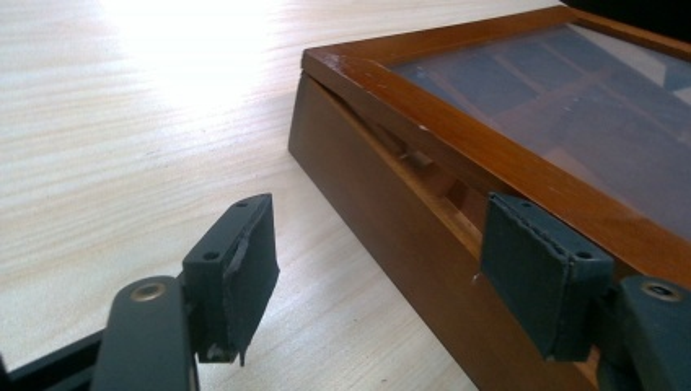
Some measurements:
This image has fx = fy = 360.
closer one (the surface at (489, 72), the surface at (367, 79)) = The surface at (367, 79)
camera depth of the surface at (110, 56) = 20.8 cm
deeper of the surface at (673, 250) and the surface at (209, 140) = The surface at (209, 140)
the surface at (74, 108) farther than the surface at (631, 250) by = 9.6 cm
distance from the surface at (74, 108) to the surface at (110, 56) = 4.9 cm
